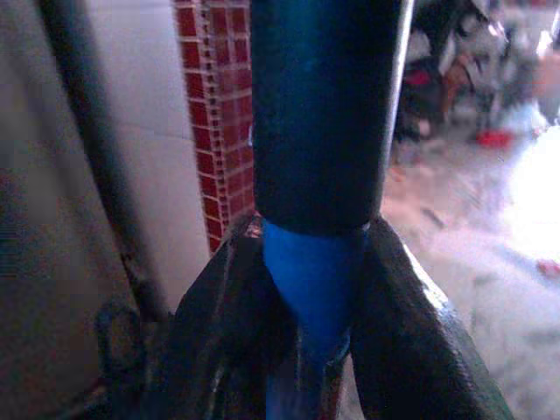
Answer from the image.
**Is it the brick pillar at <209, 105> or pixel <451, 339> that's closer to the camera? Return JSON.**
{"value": "pixel <451, 339>"}

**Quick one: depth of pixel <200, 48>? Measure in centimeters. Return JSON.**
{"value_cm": 58.3}

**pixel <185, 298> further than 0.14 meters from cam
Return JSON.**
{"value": false}

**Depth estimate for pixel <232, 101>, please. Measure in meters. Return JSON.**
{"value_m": 0.644}

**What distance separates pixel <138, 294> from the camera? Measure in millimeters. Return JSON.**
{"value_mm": 961}

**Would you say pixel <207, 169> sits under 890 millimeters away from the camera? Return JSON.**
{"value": true}

